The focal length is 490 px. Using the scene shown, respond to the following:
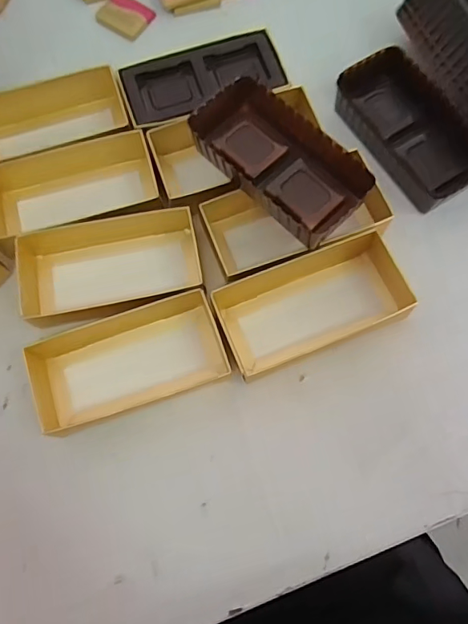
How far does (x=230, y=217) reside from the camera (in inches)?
13.74

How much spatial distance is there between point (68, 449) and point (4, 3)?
35.7 cm

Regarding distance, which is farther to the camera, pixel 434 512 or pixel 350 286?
pixel 350 286

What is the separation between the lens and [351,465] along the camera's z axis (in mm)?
305

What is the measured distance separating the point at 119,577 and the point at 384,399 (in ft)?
0.628

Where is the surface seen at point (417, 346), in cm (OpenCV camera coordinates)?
(11.9, 2.2, 31.9)

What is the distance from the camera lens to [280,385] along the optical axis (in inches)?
12.39

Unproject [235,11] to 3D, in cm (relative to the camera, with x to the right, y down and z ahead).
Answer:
(0.1, -24.4, 40.1)

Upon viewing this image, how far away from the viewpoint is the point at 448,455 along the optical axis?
302mm

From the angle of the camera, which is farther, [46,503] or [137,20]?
[137,20]

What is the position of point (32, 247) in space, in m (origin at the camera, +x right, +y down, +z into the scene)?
(-0.138, -0.044, 0.337)

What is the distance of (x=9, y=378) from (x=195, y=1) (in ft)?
1.068

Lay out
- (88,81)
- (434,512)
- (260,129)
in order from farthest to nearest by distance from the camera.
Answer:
(88,81)
(260,129)
(434,512)

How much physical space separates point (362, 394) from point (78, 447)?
0.602ft

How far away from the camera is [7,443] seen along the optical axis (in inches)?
12.31

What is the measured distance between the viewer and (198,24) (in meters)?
0.396

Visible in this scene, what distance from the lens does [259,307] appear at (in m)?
0.334

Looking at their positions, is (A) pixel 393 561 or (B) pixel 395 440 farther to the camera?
(A) pixel 393 561

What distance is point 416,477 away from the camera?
0.982ft

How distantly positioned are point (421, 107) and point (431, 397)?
0.211m

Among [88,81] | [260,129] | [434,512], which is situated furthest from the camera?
[88,81]

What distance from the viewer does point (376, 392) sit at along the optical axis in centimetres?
31.4

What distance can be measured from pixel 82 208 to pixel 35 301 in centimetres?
8.3
